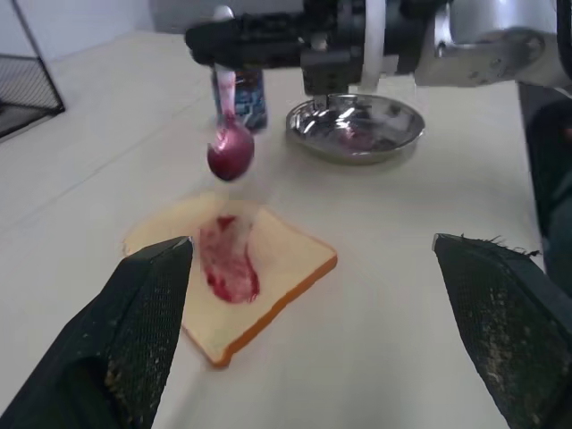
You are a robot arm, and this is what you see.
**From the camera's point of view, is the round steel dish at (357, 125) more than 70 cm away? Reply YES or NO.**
NO.

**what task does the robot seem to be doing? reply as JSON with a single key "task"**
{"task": "spreading red sauce or jam on a slice of bread with a spoon"}

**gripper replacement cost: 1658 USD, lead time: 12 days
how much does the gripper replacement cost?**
The gripper replacement costs 1658 USD.

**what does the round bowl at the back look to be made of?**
Shiny metal, likely steel

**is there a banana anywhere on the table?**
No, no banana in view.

